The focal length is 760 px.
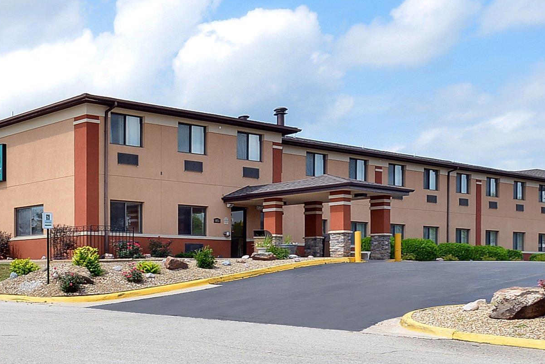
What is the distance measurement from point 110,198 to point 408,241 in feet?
46.5

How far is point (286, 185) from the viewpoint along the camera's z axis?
3182 centimetres

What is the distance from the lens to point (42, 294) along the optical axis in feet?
70.8

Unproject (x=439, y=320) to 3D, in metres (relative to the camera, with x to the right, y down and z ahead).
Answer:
(3.00, 2.48, 13.83)

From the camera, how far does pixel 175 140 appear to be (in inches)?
1245

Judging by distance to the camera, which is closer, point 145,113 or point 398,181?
point 145,113

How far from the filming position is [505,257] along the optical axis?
42530mm

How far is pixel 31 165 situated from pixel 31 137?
3.91 ft

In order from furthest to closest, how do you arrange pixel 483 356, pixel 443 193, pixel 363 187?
1. pixel 443 193
2. pixel 363 187
3. pixel 483 356

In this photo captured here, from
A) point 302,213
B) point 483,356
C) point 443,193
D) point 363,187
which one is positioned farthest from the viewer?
point 443,193

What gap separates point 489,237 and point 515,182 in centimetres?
442

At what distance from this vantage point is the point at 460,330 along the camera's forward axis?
12.8 meters

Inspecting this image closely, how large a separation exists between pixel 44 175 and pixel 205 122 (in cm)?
695

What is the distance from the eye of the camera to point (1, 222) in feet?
108

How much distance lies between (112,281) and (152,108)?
9.60m

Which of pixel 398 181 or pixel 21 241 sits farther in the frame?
pixel 398 181

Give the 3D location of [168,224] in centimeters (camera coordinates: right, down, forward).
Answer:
(-426, 173, 3125)

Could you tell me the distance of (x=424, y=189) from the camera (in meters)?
43.4

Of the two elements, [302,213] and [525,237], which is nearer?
[302,213]

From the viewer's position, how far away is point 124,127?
99.0 ft

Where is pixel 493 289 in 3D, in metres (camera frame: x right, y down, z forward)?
(5.31, 2.56, 18.45)

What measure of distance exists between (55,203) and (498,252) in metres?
24.5

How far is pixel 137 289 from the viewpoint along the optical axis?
21601mm
